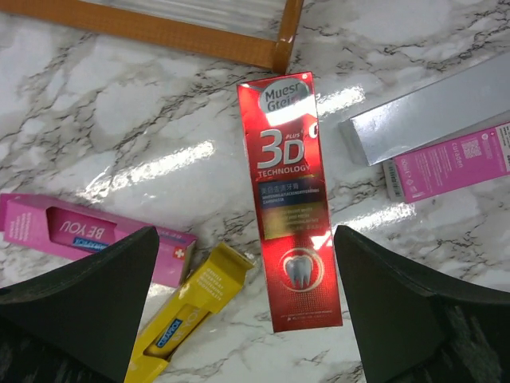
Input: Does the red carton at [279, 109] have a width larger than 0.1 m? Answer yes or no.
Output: No
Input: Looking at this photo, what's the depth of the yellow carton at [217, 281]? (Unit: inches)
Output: 9.9
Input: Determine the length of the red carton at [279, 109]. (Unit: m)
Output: 0.191
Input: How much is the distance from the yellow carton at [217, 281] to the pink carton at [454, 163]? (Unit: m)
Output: 0.201
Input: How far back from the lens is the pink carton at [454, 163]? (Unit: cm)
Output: 22.7
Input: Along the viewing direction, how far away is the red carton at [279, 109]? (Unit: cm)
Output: 22.8
